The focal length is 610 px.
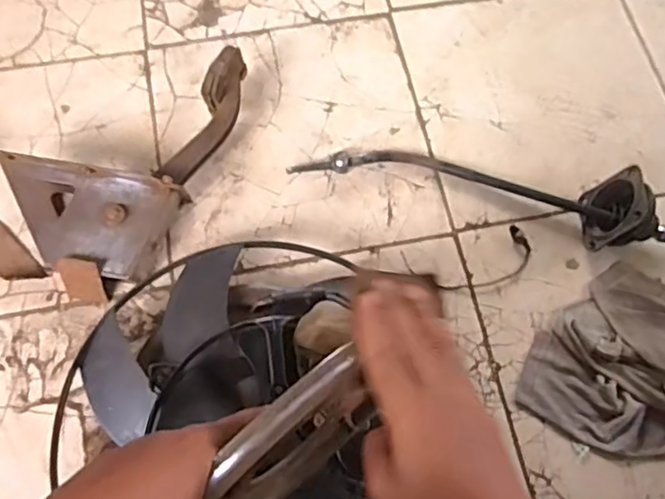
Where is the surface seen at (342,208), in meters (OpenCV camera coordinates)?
(0.015, -0.059, 0.885)

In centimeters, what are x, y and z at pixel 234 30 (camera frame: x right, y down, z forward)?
(-15.9, -35.3, 98.1)

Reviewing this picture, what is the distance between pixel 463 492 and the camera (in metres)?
0.333

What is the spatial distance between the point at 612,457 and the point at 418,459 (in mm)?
539

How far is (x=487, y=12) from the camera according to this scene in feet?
3.268

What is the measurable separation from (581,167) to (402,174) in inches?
10.65

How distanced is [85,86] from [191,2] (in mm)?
224

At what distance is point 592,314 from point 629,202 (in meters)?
0.160

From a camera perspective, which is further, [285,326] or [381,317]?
[285,326]

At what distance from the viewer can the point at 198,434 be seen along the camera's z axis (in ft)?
1.142

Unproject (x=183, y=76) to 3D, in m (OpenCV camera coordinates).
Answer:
(-0.233, -0.269, 0.950)

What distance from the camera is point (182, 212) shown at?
86.5 centimetres

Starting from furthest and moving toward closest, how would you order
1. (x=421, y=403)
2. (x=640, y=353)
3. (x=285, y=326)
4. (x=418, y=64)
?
1. (x=418, y=64)
2. (x=640, y=353)
3. (x=285, y=326)
4. (x=421, y=403)

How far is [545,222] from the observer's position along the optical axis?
0.879m

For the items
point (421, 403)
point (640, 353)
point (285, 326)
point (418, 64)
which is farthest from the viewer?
point (418, 64)

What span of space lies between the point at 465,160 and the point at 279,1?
40.7 cm

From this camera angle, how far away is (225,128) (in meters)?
0.838

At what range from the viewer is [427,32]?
0.982 metres

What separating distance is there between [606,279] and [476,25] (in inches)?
17.90

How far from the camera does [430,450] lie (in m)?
0.341

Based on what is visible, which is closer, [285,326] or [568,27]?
[285,326]

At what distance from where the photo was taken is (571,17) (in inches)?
39.35

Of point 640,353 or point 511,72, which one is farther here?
point 511,72
